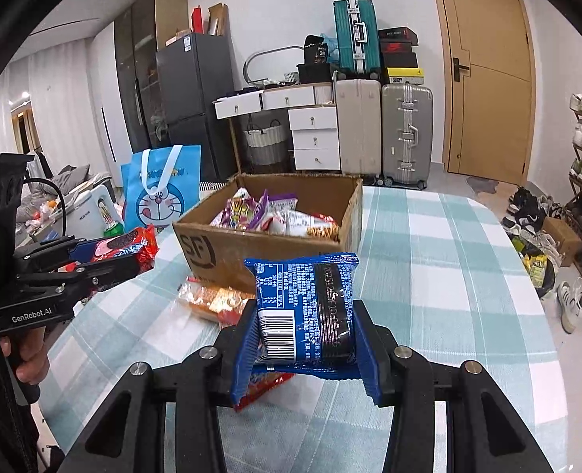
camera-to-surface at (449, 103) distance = 199.5 cm.
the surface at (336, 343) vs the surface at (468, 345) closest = The surface at (336, 343).
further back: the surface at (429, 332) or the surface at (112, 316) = The surface at (112, 316).
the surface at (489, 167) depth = 217.7 cm.
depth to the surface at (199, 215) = 33.4 cm.
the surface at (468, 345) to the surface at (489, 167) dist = 314.1 cm.
